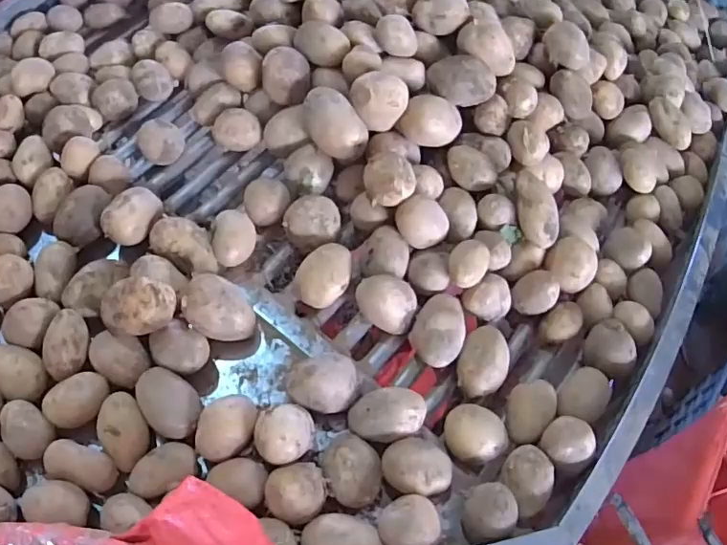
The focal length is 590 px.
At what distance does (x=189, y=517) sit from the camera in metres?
0.37

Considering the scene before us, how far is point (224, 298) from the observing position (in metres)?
0.51

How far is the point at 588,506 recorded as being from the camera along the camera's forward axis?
1.529ft

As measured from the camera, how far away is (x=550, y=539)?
17.71 inches
